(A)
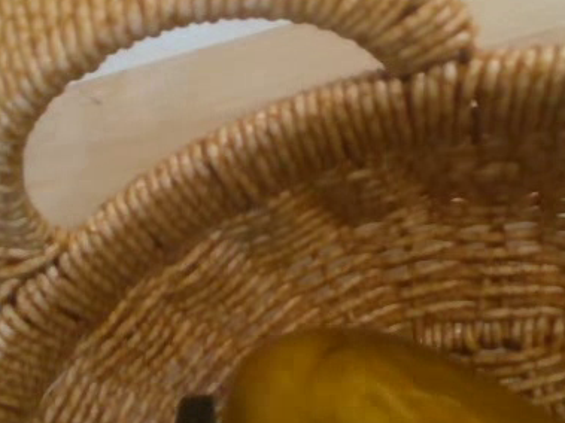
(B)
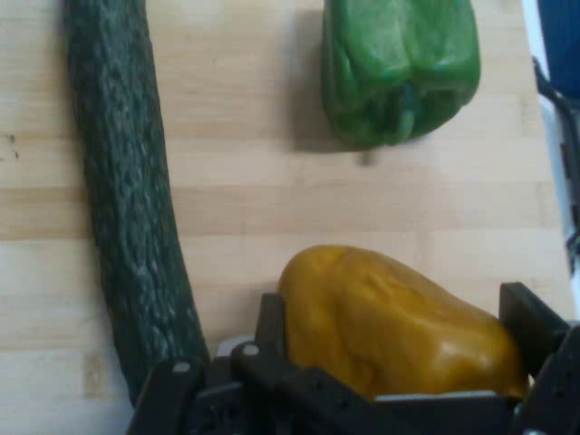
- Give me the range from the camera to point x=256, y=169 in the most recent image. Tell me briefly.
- That's 272 millimeters.
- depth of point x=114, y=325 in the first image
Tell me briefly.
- Point x=114, y=325 in the first image sits about 208 millimeters away.
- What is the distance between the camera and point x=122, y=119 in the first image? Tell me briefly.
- Estimated at 285 millimeters.
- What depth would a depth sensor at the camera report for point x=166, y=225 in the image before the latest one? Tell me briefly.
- The depth is 191 millimeters.
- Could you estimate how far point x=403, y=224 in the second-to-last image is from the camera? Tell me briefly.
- Somewhere near 213 millimeters.
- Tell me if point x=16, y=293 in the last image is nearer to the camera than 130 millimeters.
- no
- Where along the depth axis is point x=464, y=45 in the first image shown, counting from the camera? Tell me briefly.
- About 163 millimeters.
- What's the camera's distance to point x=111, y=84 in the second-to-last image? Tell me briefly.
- The depth is 289 millimeters.
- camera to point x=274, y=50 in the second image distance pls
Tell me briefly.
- About 290 millimeters from the camera.
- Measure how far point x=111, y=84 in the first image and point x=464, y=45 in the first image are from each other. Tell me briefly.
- Around 153 millimeters.
